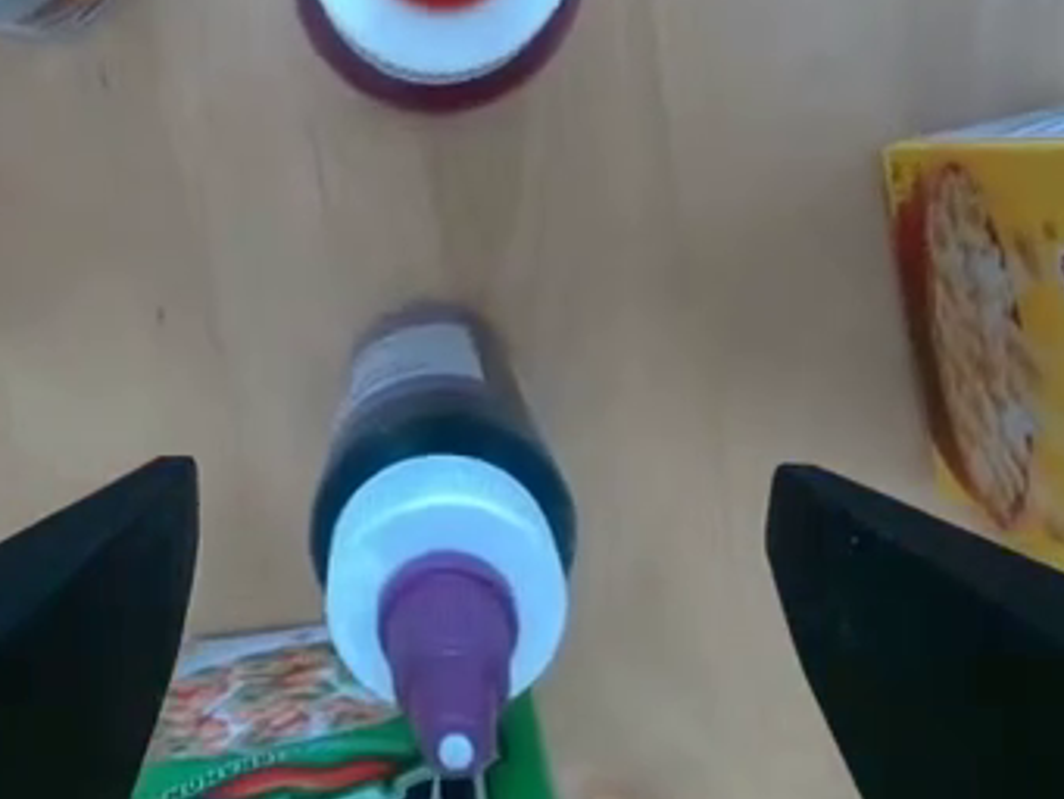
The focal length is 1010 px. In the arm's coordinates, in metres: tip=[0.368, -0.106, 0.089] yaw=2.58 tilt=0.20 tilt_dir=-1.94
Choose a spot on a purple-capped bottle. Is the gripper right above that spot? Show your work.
Purple-capped bottle: at (441, 538)
Where the gripper would land: (480, 503)
Gap right in the picture ~ -0.004 m
Gap up in the picture ~ -0.004 m
Picture right, in the arm's axes = (cos(yaw), sin(yaw)) = (cos(2.58), sin(2.58)) = (-0.846, 0.533)
Picture up, in the arm's axes = (-sin(yaw), cos(yaw)) = (-0.533, -0.846)
Move = gap right * picture right + gap up * picture up = -0.004 * (-0.846, 0.533) + (-0.004) * (-0.533, -0.846) = (0.006, 0.001) m
Goal = tip + move = (0.368, -0.106) + (0.006, 0.001) = (0.374, -0.105) m
Length of the move = sqrt(0.006**2 + 0.001**2) = 0.006 m
Lined up (within 0.02 m)? 0.006 < 0.02, so yes
